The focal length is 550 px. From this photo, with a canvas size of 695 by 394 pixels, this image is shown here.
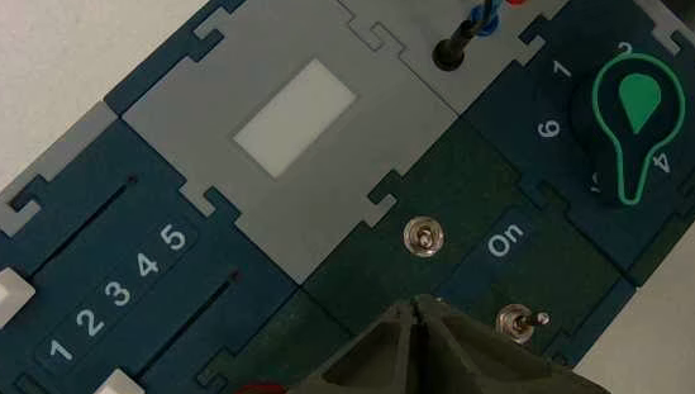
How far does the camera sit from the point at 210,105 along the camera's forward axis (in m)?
0.23

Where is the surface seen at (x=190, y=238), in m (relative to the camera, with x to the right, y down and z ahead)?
(-0.062, 0.017, 0.221)

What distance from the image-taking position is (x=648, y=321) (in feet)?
1.04

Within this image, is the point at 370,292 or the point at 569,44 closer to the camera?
the point at 370,292

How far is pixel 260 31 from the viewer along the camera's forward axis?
0.24m

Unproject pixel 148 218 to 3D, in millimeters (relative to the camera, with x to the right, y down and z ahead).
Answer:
(-78, 9, 221)

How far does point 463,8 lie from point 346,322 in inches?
5.72

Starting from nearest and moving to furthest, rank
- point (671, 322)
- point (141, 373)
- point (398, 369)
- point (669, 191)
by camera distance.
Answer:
point (398, 369) → point (141, 373) → point (669, 191) → point (671, 322)

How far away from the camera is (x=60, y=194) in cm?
22.0

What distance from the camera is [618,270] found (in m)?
0.23

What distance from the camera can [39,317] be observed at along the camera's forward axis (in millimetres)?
212

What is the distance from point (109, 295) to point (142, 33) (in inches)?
6.68

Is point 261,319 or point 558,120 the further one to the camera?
point 558,120

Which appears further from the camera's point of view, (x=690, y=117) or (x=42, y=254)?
(x=690, y=117)

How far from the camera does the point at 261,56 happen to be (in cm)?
23.4

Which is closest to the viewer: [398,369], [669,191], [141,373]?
[398,369]

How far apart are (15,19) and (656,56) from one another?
33.4cm

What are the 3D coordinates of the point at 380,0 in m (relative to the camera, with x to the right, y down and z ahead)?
(0.015, -0.085, 0.241)

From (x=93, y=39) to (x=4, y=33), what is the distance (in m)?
0.05

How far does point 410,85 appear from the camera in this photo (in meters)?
0.24

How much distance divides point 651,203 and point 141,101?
0.22 metres

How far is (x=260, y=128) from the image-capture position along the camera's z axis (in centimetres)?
23.0

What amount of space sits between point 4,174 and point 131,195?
0.13 meters
